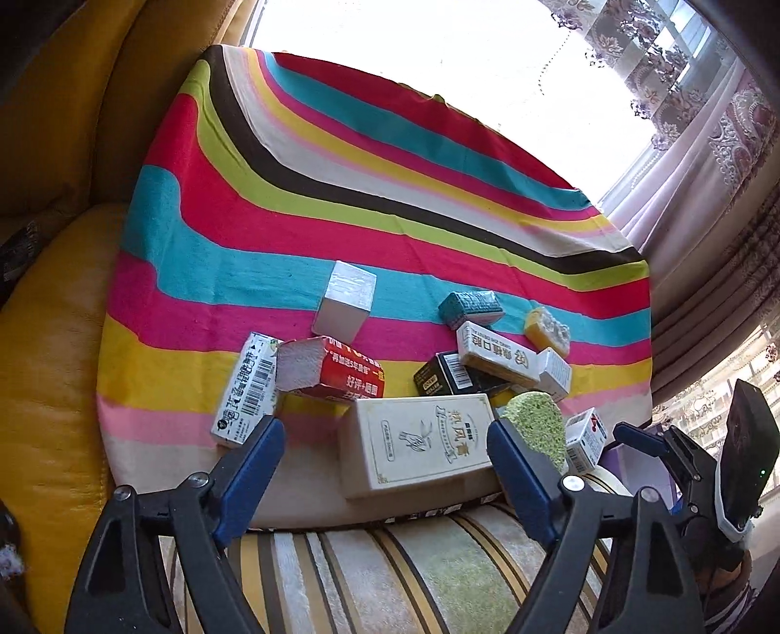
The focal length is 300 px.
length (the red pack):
0.065 meters
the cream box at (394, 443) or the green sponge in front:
the cream box
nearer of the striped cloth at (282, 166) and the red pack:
the red pack
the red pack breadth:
0.032 meters
